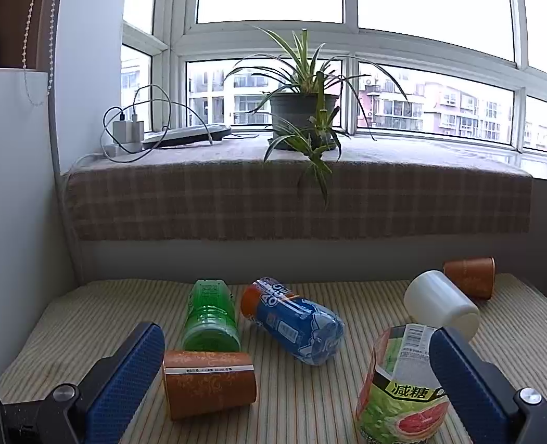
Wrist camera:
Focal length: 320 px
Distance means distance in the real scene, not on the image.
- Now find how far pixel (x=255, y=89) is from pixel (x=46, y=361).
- 1.186 m
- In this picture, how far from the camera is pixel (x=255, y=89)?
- 1.229 m
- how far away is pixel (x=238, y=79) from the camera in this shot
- 1.211 m
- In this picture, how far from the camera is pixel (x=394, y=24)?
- 1.107 m
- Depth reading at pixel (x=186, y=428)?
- 0.254 m
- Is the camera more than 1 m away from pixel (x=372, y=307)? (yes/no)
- no
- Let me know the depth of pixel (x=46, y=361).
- 0.305 m
